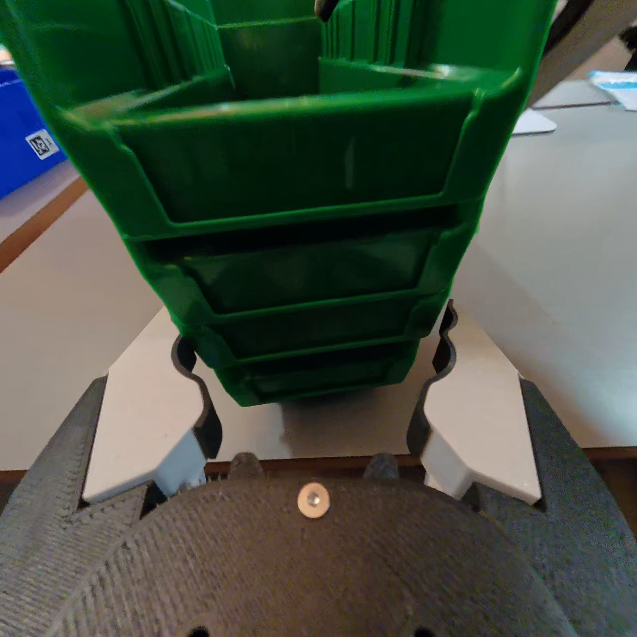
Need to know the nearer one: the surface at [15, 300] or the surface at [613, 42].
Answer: the surface at [15, 300]
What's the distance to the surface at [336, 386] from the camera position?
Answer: 0.145 metres
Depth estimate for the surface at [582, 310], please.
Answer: 0.215 metres
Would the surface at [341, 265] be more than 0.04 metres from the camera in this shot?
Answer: yes
